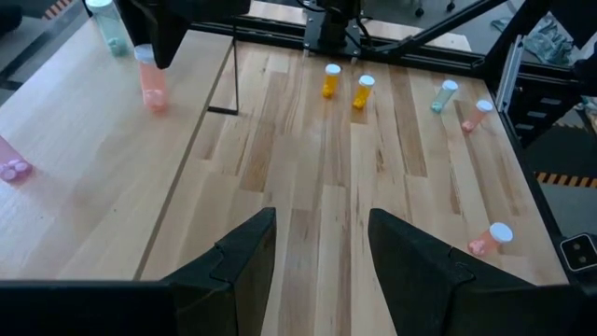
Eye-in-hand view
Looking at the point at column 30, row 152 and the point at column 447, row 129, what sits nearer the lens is the point at column 30, row 152.
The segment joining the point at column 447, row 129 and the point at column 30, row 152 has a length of 622 mm.
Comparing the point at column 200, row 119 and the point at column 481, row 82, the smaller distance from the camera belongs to the point at column 200, row 119.
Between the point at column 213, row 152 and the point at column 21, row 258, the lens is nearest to the point at column 21, row 258.
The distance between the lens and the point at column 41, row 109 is 310 mm.
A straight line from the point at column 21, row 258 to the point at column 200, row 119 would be 193 mm long.
